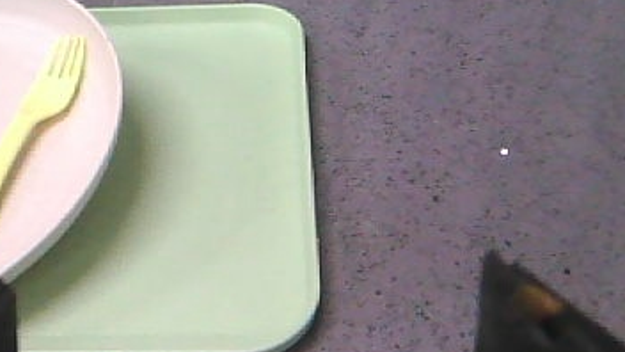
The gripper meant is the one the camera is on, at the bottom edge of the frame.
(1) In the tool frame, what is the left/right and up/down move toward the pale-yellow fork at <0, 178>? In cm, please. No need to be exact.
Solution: Go 12 centimeters left and 12 centimeters down.
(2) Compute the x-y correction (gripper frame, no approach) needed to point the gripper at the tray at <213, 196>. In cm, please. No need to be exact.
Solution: It's 1 centimeter left and 12 centimeters down.
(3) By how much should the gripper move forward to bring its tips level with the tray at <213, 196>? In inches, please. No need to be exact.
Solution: 11 inches along the approach axis.
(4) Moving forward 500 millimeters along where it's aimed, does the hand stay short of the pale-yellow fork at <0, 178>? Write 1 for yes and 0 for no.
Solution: 0
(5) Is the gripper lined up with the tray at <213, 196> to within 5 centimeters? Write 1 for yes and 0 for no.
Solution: 0
